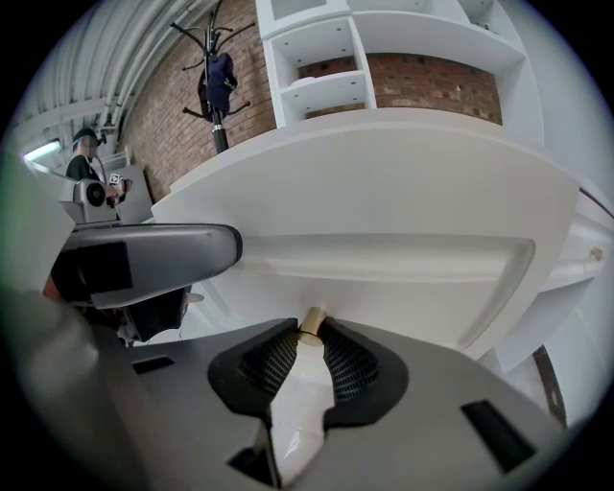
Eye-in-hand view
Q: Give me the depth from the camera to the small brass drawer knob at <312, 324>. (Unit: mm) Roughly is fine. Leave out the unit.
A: 97
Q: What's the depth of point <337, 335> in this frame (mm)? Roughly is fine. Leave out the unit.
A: 84
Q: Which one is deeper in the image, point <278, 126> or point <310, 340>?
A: point <278, 126>
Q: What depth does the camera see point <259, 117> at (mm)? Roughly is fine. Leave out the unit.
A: 635
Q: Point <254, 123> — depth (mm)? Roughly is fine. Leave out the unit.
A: 658
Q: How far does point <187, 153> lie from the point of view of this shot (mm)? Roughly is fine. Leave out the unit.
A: 884
